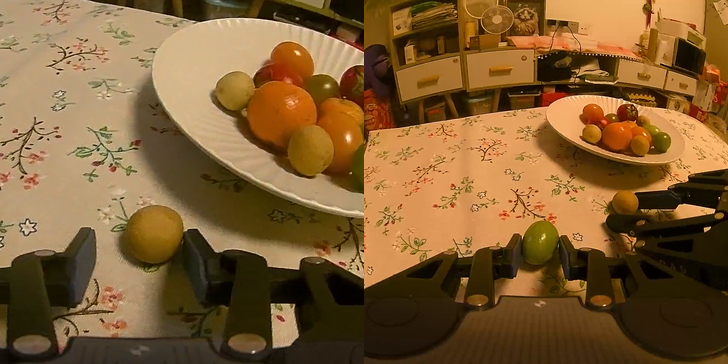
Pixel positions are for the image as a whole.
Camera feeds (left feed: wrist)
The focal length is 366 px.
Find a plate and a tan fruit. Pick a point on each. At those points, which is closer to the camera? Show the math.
Plate: at (190, 75), depth ≈ 23.6 cm
Tan fruit: at (154, 233), depth ≈ 15.3 cm
Depths: 15.3 < 23.6
Closer: tan fruit
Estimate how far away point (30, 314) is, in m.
0.066
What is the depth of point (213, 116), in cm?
21.5
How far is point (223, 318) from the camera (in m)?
0.141
